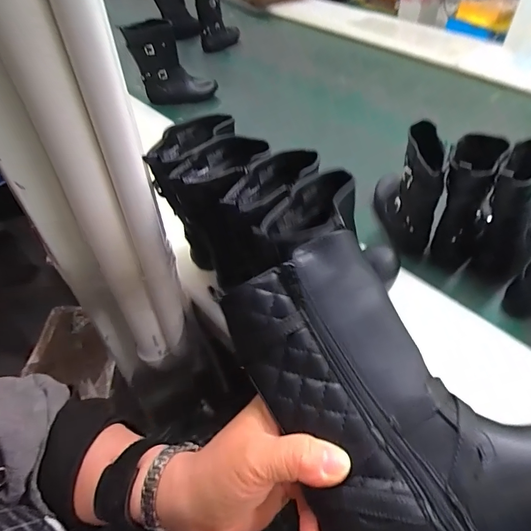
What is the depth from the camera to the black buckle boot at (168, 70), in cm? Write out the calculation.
Opposite edges: (153, 18), (188, 103)
Physical size across the view ≈ 23.5 cm
Size in pixels = √((188 − 153)² + (103 − 18)²) = 92 px
Focal length ≈ 380 px
Depth = focal length × physical size / size in pixels = 380 × 23.5 / 92 = 97.1 cm
